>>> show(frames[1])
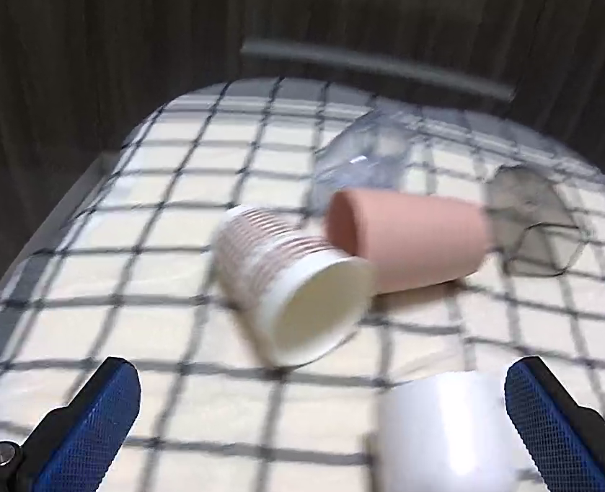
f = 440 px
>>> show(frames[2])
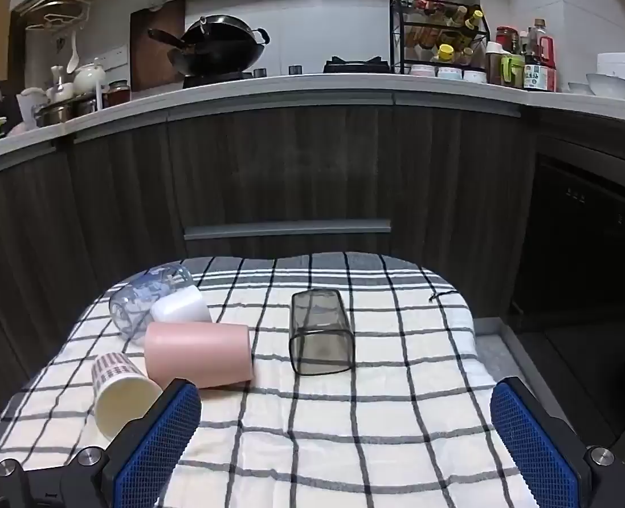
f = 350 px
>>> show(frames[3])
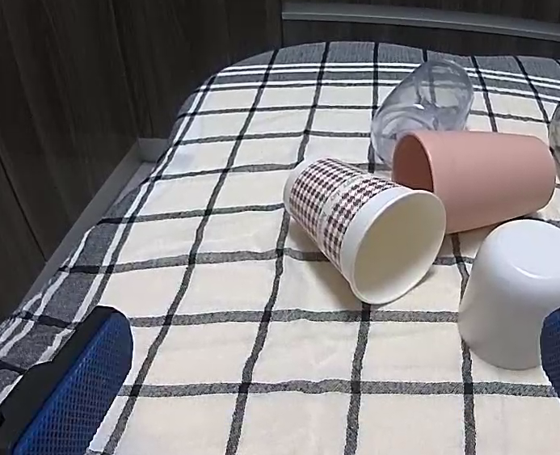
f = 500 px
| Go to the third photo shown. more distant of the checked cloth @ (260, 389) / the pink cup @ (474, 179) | the pink cup |
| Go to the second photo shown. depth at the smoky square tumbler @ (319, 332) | 33.5 cm |
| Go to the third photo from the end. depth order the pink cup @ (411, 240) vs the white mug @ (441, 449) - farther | the pink cup |
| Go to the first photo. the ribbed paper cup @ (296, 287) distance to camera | 22.0 cm |
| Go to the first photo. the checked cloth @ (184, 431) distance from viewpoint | 21.9 cm |
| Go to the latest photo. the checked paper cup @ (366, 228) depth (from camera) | 25.7 cm |
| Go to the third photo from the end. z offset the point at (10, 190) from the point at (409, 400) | 55.5 cm |
